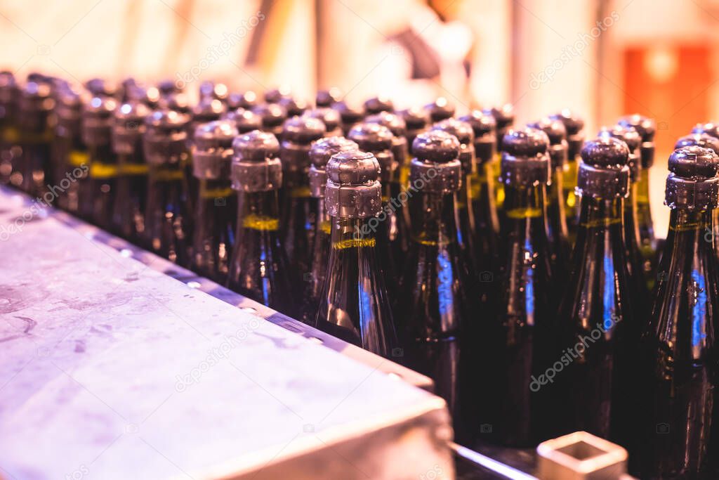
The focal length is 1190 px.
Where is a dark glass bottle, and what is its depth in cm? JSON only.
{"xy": [523, 294], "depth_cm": 91.2}
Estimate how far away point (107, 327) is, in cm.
65.9
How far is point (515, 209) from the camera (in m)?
0.906
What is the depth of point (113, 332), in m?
0.653
